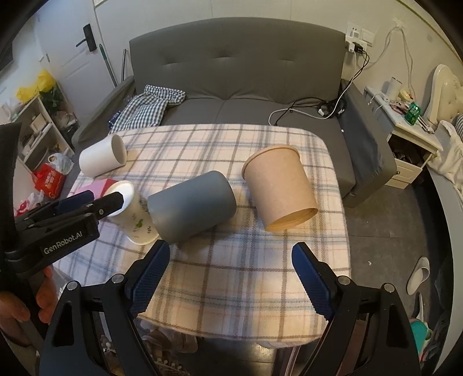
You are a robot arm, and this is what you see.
1. If the robot picked up the white cup @ column 132, row 218, would it need to carry it left or right to reach the brown paper cup @ column 274, row 174?
(A) right (B) left
A
2. The gray cup @ column 188, row 208 stays put; if you carried the brown paper cup @ column 274, row 174 there, would you move it right or left across the image?
(A) left (B) right
A
3. Is the gray cup @ column 188, row 208 skinnier than 6 inches?
(A) Yes (B) No
A
